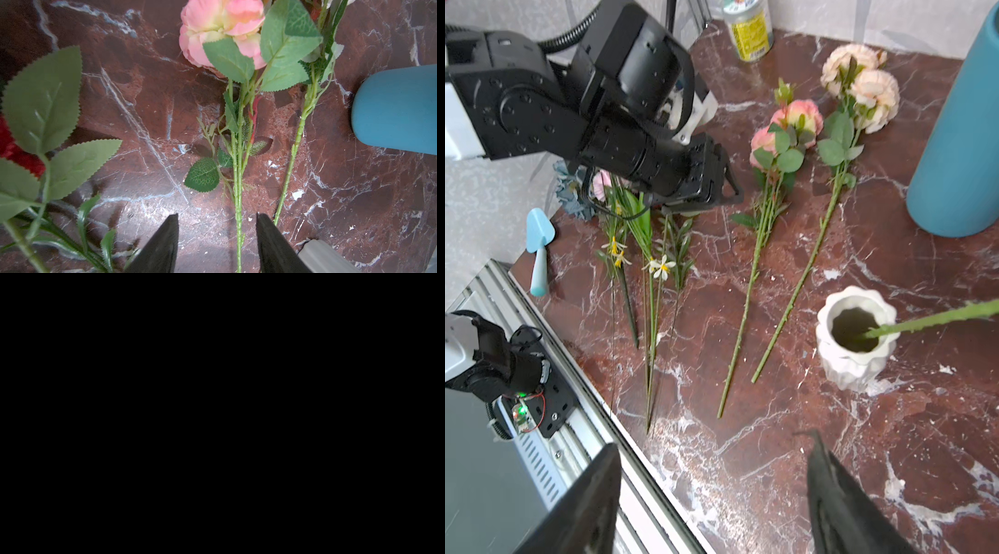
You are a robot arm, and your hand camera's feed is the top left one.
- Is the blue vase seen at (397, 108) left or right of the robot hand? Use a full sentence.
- In the photo, the blue vase seen at (397, 108) is found to the right of the gripper.
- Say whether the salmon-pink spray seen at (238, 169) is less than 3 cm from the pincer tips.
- No.
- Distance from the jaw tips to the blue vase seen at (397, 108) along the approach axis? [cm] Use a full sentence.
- The remaining forward travel before the fingers are even with the blue vase seen at (397, 108) is 10.6 cm.
